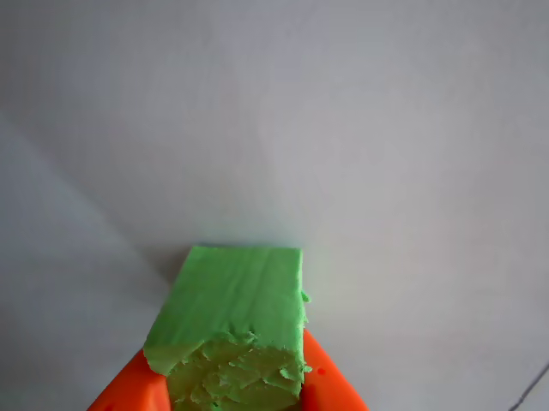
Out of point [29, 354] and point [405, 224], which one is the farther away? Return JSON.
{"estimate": "point [29, 354]"}
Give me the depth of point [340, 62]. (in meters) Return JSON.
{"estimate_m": 0.069}
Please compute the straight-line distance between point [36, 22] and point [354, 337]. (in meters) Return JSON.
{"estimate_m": 0.128}
